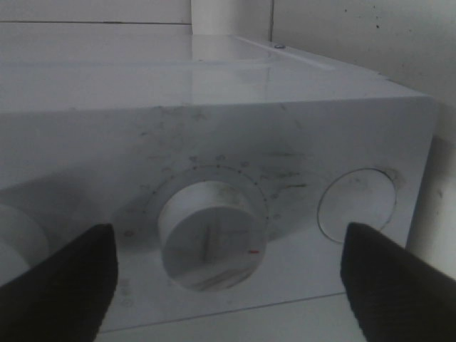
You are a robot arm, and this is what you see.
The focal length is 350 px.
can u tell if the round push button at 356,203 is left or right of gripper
Right.
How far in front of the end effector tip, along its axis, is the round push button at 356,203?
1.1 inches.
